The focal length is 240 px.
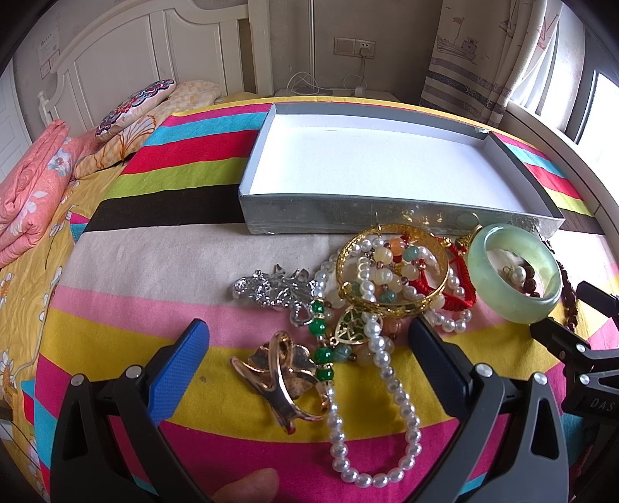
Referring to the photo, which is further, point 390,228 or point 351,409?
point 390,228

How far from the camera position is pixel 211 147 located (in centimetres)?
23.3

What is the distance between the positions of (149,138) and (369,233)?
0.34 metres

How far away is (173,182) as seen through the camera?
196mm

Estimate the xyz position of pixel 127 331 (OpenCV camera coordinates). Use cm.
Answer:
(-11.1, 4.8, 11.0)

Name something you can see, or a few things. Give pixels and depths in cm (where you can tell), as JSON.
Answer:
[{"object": "red cord", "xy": [457, 286]}, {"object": "gold bangle", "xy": [391, 267]}, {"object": "jade bangle", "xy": [515, 271]}, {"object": "rose-gold clip", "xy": [281, 373], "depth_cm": 8.8}, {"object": "looped pearl strand", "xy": [393, 385]}, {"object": "striped cloth", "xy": [155, 271], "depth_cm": 13.7}]

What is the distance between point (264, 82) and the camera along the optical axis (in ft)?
2.66

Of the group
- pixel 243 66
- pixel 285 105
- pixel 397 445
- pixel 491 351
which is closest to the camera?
pixel 397 445

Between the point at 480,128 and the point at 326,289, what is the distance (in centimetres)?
31.1

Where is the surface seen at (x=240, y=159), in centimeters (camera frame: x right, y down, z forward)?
(-6.6, -9.2, 21.1)

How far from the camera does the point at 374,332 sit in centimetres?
10.0

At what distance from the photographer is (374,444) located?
80mm

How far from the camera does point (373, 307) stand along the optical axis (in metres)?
0.10

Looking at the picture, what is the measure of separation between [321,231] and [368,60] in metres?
1.06

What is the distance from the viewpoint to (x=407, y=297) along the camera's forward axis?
11.3 centimetres

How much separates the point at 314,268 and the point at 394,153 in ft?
0.52

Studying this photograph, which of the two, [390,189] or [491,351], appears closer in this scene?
[491,351]

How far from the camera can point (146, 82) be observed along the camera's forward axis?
2.301ft
